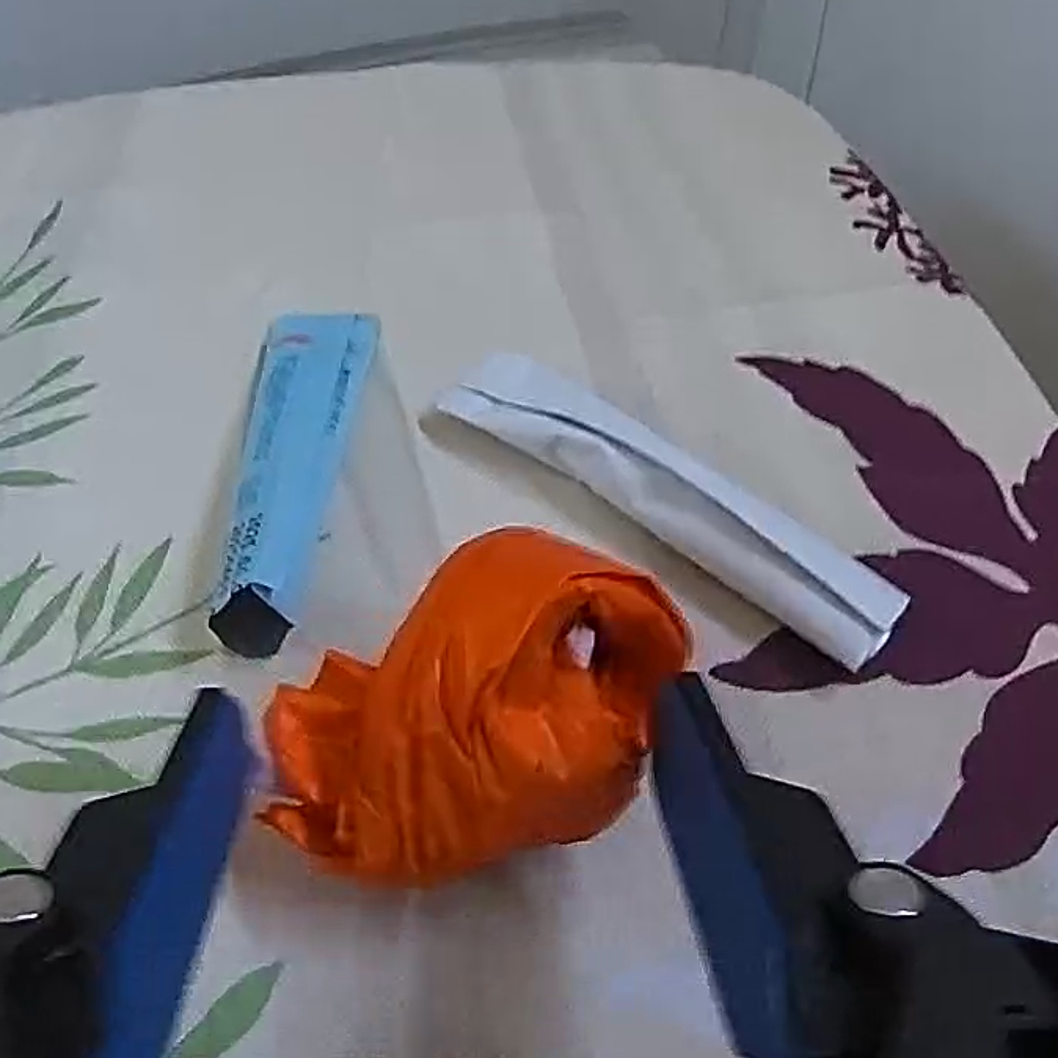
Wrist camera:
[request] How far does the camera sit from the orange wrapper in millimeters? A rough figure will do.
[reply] 106
